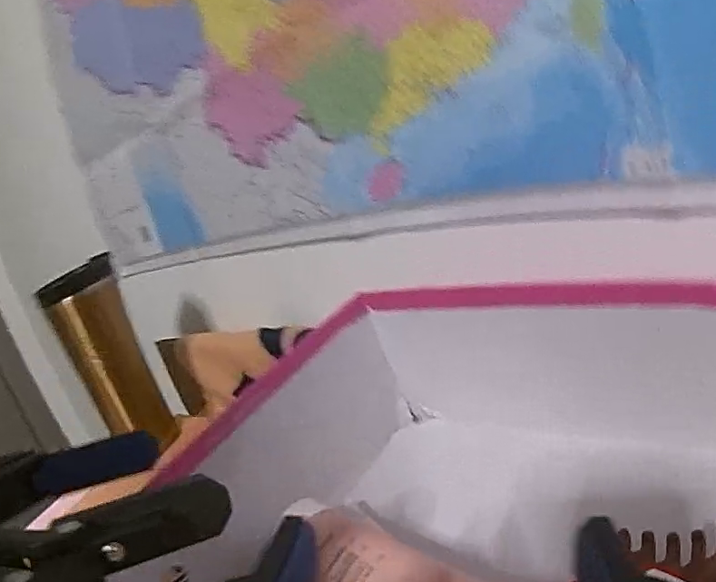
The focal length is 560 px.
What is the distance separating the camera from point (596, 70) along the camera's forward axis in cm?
27.2

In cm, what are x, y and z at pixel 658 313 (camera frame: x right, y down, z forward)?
(14.5, 0.7, 24.6)

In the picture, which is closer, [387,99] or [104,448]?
[104,448]

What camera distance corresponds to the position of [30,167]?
85.4cm

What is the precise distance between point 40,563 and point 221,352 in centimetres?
45.9

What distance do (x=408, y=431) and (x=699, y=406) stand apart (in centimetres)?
19.9

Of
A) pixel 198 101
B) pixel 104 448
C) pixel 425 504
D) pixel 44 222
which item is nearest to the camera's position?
pixel 104 448

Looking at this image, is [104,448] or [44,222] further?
[44,222]

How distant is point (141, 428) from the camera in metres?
0.510

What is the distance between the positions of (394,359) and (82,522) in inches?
10.73

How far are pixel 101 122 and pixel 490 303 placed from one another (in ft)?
1.833

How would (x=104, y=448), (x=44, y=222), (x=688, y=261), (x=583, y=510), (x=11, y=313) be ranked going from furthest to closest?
(x=11, y=313) → (x=44, y=222) → (x=688, y=261) → (x=583, y=510) → (x=104, y=448)

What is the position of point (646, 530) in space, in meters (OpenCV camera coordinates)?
(0.132, 0.108, 0.216)

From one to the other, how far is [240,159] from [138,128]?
180 mm

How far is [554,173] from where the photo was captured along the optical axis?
1.036 ft

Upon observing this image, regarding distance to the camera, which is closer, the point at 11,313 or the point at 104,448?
the point at 104,448

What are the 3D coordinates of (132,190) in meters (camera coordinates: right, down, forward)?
(-0.277, -0.130, 0.641)

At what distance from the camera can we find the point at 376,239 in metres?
0.428

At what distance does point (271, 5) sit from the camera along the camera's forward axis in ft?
1.294

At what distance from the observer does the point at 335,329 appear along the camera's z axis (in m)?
0.348

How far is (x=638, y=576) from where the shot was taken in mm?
79

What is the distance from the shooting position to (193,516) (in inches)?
5.34

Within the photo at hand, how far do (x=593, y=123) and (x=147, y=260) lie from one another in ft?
1.866
